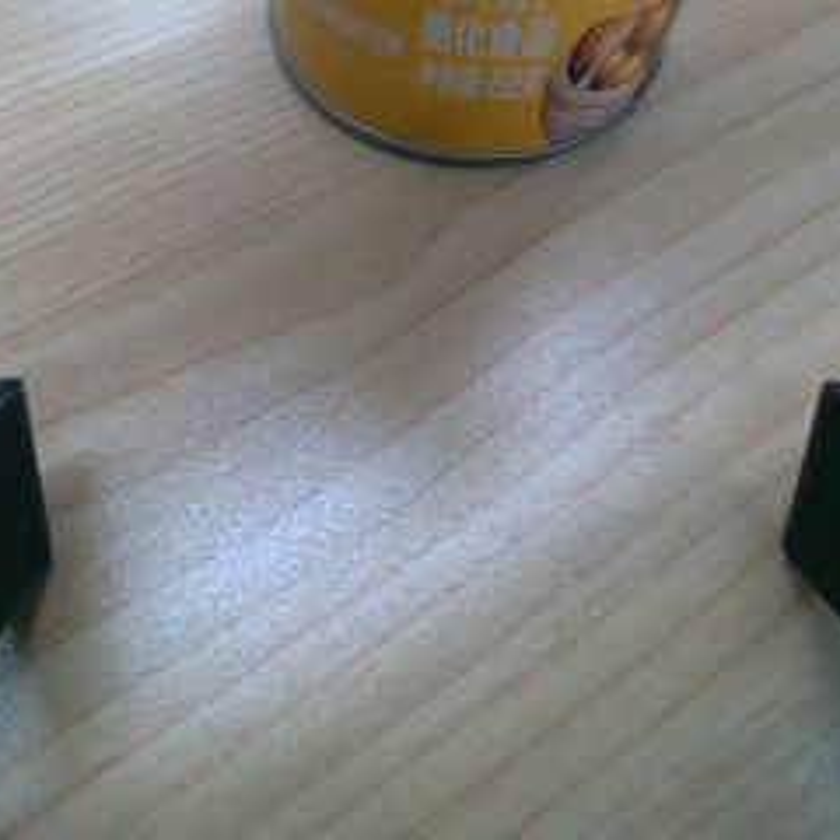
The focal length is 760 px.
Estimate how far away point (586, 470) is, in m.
0.10
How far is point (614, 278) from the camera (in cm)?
11.3
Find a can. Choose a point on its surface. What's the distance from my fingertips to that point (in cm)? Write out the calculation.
Where the fingertips would meet: pixel (435, 433), depth ≈ 11.2 cm
Can: pixel (474, 82), depth ≈ 10.7 cm
Forward = object depth - fingertip depth = 10.7 - 11.2 = -0.5 cm
Right of the fingertips ≈ 0.5 cm
Down from the fingertips ≈ -5.0 cm
Total distance = √(forward² + right² + down²) = √((-0.5)² + 0.5² + (-5.0)²) = 5.0 cm
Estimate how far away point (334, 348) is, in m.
0.11
